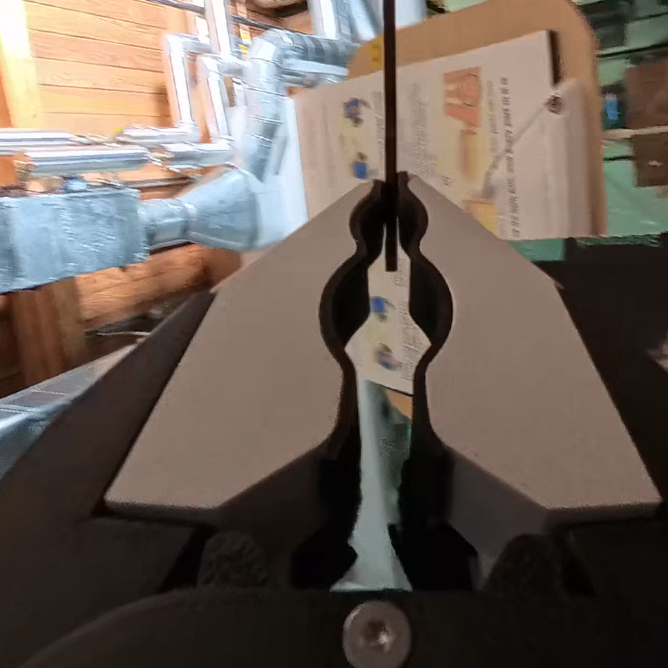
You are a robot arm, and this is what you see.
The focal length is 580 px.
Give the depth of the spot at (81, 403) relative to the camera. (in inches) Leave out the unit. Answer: 3
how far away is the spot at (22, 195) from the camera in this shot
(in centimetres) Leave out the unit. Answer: 214
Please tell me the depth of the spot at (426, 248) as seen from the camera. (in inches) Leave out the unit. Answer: 4
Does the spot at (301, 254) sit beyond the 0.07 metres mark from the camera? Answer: Yes.
